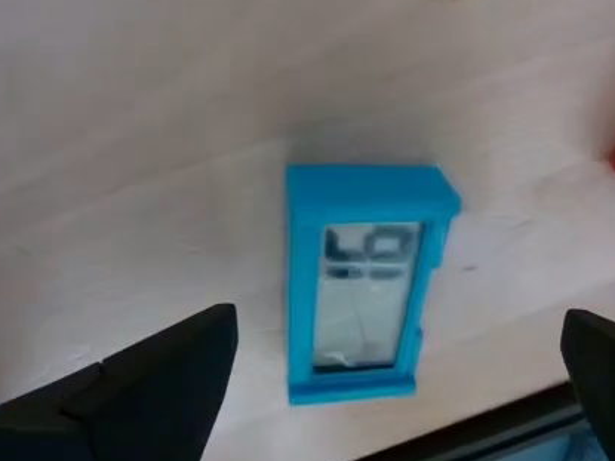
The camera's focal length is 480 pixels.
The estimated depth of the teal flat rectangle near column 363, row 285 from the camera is 11.1 cm.
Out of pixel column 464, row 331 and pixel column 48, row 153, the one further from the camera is pixel column 464, row 331.
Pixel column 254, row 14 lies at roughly 8.7 cm from the camera.
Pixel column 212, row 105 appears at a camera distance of 9.6 cm.
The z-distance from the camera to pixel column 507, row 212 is 11.8 cm.
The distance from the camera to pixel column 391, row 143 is 10.3 cm.
